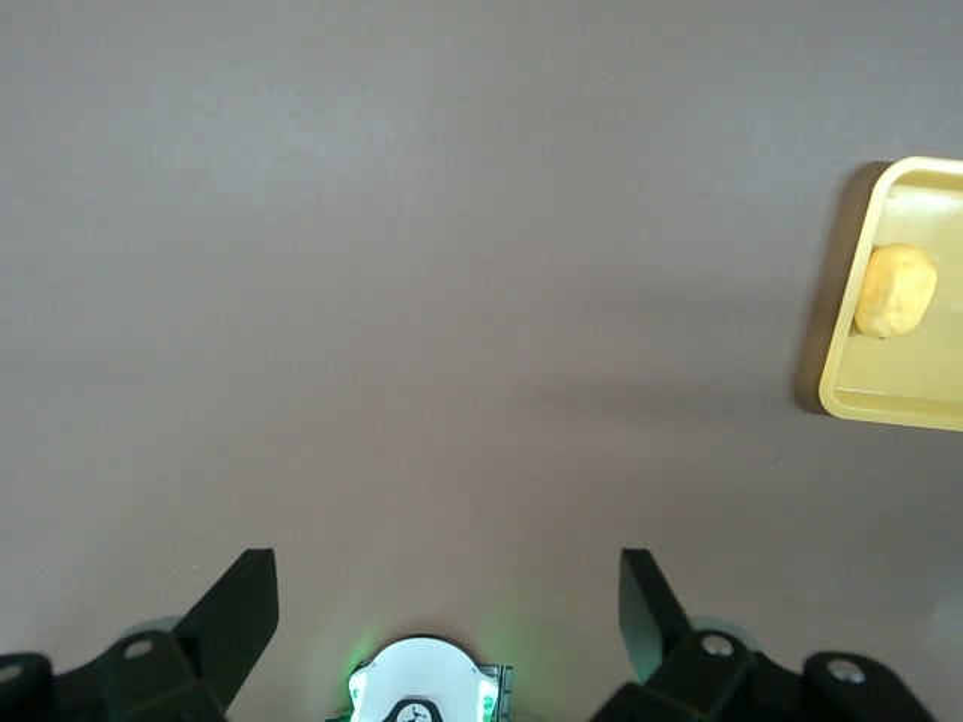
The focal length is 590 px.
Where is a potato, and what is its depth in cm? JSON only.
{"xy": [899, 292], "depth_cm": 56.4}
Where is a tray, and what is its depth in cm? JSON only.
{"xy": [902, 394], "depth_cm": 62.4}
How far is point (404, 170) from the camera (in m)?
0.58
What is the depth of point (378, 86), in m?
0.56
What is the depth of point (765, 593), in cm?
68.8
